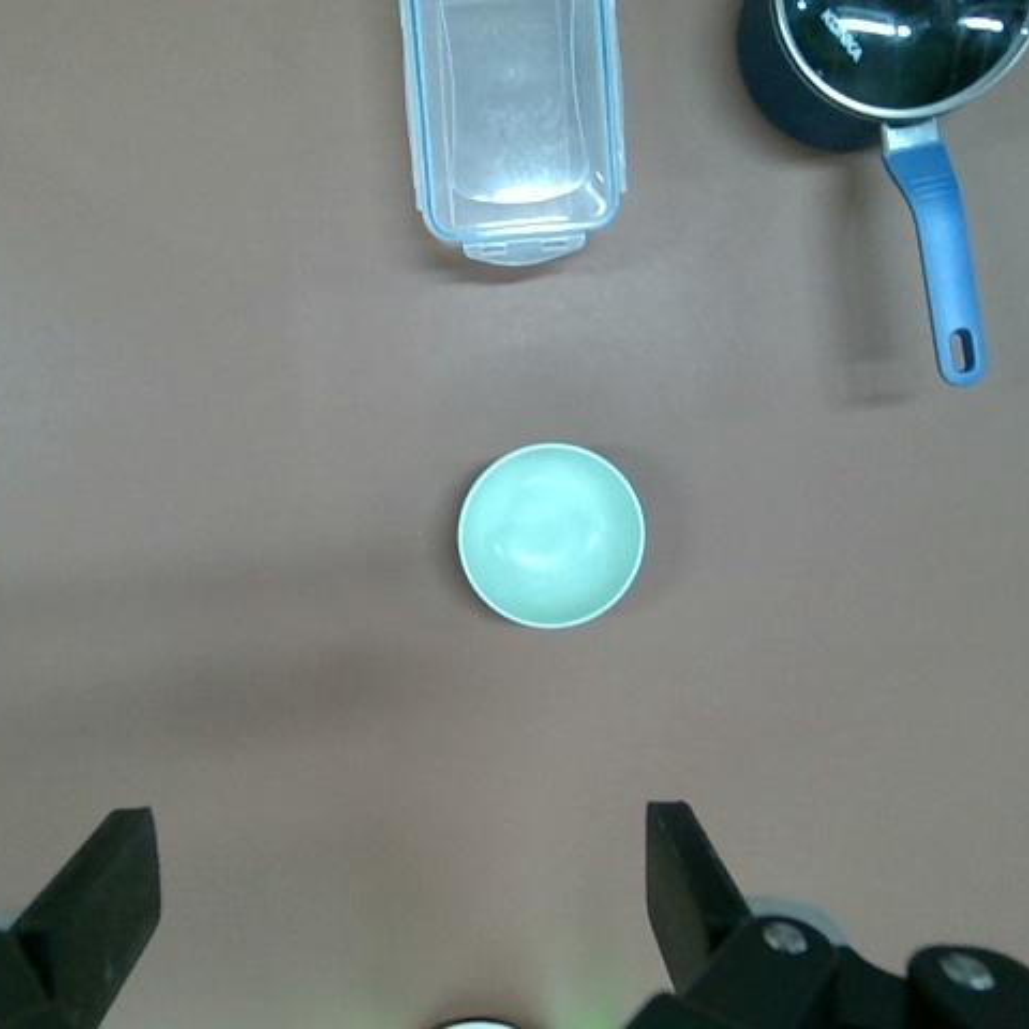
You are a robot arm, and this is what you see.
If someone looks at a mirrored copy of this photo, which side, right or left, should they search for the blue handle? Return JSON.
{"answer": "left"}

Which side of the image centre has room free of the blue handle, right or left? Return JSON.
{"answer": "left"}

